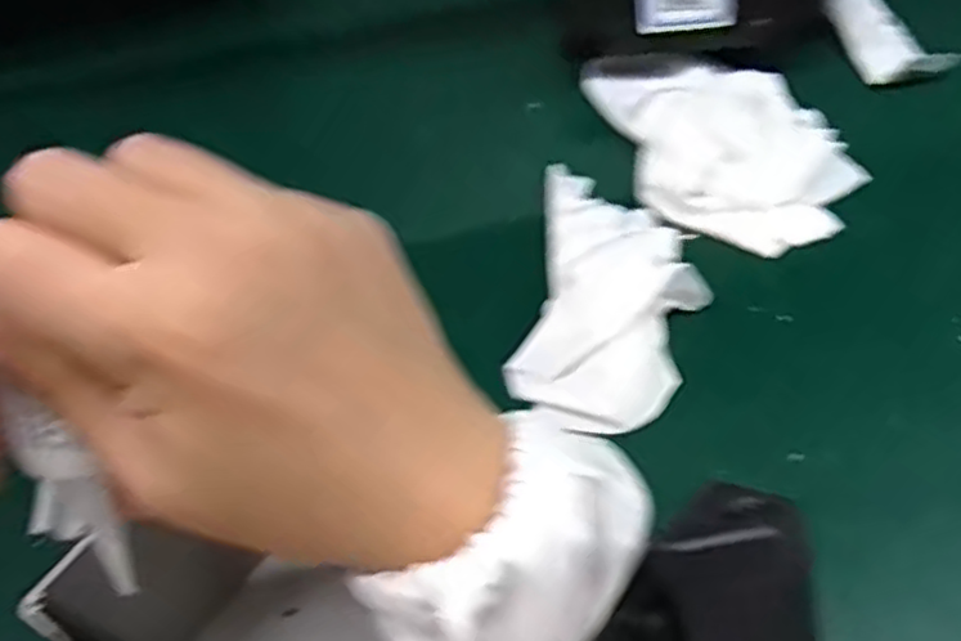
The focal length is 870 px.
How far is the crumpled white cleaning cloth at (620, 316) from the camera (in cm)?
46.4
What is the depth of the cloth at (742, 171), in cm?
51.0
